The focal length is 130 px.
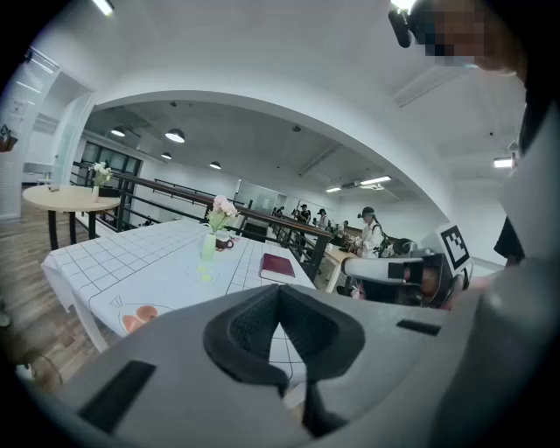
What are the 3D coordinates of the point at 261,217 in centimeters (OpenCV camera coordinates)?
(-18.1, -4.4, 126.4)

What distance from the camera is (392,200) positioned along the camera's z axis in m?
4.009

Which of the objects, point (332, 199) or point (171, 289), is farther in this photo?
point (332, 199)

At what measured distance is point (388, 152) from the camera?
1.383 meters

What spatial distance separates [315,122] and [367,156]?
85.9 centimetres

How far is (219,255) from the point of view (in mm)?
633

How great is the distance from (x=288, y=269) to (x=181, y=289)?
1.511ft

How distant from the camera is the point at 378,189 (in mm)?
3728

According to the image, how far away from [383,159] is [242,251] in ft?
6.643

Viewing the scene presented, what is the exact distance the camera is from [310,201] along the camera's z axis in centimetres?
520.4

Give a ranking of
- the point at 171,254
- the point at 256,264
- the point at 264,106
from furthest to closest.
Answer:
the point at 264,106 > the point at 256,264 > the point at 171,254

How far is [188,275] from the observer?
40.1 centimetres

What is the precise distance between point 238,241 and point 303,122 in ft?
4.835

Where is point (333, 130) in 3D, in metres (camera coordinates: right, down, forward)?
(0.625, -1.059, 1.291)

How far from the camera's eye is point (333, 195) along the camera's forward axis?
5338 mm

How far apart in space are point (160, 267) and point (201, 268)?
158 mm

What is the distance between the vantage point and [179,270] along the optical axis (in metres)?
0.400

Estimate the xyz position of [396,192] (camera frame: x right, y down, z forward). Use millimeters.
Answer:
(4130, -1058, 3711)

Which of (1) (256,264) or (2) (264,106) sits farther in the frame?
(2) (264,106)

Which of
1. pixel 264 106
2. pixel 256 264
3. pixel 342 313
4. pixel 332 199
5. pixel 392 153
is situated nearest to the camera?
pixel 342 313

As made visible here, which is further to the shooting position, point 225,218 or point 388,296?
point 225,218

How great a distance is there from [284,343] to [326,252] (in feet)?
4.856

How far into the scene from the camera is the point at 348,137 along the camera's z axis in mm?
1313
